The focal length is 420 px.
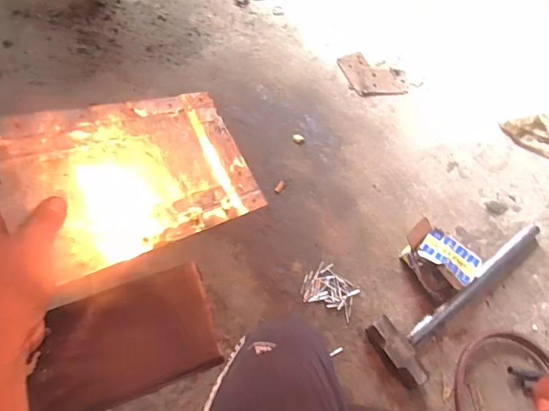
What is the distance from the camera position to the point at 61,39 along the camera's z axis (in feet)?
3.867

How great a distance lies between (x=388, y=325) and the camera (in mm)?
841

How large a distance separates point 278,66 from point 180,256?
0.587 meters

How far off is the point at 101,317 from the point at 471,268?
74.2 centimetres

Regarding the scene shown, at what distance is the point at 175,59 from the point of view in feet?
3.804

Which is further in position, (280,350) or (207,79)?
(207,79)

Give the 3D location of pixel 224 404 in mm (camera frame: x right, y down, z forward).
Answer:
(-63, 253, 534)

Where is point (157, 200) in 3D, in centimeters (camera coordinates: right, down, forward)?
(-12.1, -0.5, 44.0)

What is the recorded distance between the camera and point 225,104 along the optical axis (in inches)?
43.11

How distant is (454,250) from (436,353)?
21.9 centimetres

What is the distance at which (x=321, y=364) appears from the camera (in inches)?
23.51

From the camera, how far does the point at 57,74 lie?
1147 millimetres

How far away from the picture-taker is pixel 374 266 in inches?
36.89

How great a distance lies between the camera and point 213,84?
44.55 inches

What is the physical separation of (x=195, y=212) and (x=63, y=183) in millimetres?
129

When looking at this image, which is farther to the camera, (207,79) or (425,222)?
(207,79)

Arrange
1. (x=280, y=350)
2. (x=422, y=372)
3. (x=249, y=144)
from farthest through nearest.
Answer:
(x=249, y=144) → (x=422, y=372) → (x=280, y=350)

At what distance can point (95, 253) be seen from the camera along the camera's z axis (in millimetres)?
382

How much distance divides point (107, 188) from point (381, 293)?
0.670m

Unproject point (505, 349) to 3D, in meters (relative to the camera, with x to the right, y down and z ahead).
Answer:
(0.480, 0.300, 0.858)

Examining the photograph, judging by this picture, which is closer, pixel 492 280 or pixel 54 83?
pixel 492 280

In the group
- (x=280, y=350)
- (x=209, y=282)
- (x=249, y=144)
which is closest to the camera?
(x=280, y=350)

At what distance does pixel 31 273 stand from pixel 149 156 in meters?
0.179
